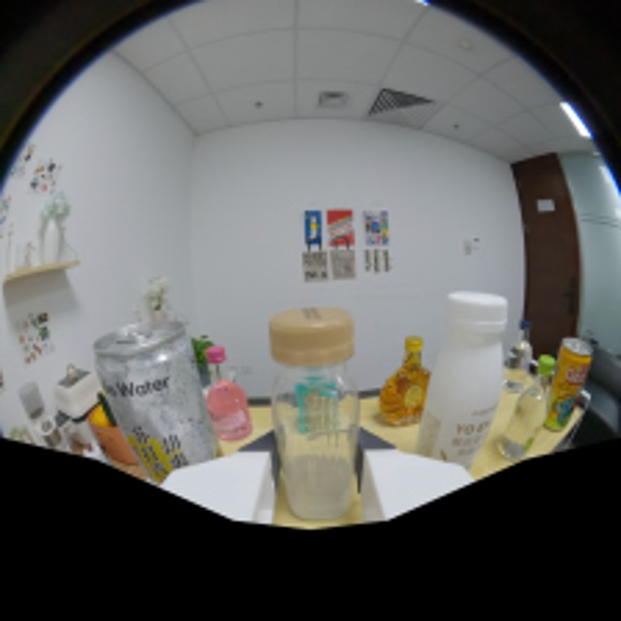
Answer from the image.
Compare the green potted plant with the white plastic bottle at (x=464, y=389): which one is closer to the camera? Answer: the white plastic bottle
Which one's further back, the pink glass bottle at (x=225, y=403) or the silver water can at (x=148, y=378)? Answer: the pink glass bottle
